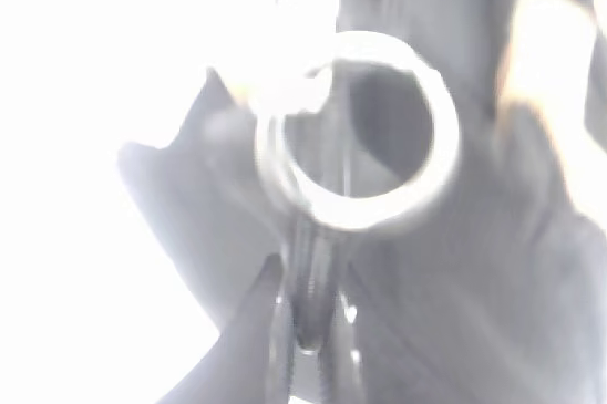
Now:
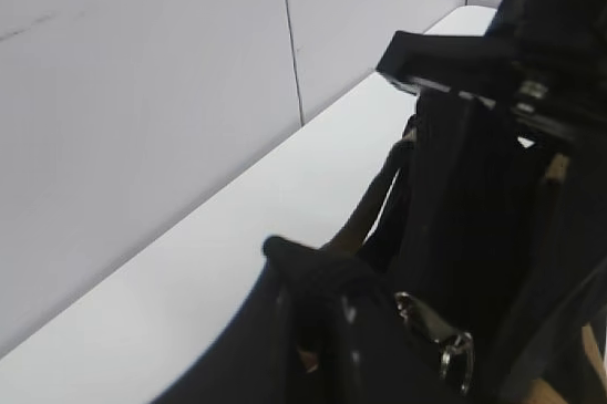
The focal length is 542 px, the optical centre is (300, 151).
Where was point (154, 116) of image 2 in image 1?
out of view
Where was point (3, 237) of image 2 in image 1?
out of view
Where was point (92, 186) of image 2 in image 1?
out of view
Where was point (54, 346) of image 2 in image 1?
out of view
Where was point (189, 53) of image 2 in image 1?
out of view
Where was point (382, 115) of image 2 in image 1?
out of view
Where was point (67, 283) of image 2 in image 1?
out of view
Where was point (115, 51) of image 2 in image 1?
out of view
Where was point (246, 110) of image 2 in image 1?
out of view
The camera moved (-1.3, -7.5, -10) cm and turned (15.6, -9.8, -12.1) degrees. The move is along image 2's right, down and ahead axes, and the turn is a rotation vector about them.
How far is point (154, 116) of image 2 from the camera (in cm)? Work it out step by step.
Match in image 1: out of view, so can't triangulate
Estimated depth ≈ 45.5 cm
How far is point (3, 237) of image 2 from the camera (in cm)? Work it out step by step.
Match in image 1: out of view, so can't triangulate
Estimated depth ≈ 39.3 cm
